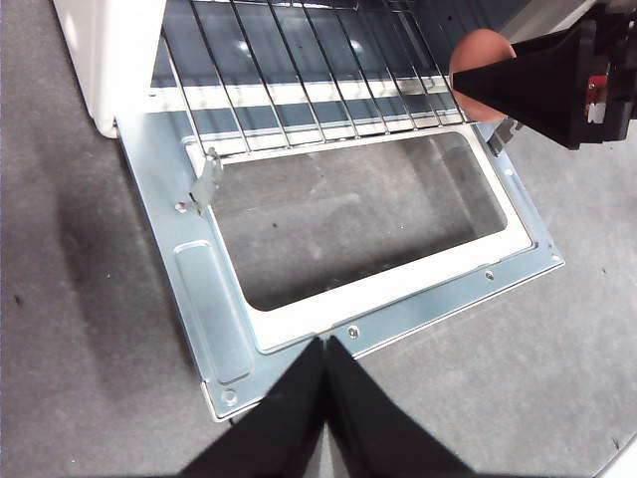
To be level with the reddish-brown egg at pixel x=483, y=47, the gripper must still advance 20.7 centimeters.
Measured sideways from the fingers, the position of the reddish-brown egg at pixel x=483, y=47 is 9.8 centimeters to the right.
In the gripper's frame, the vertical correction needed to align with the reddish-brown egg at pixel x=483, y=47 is 8.4 centimeters up.
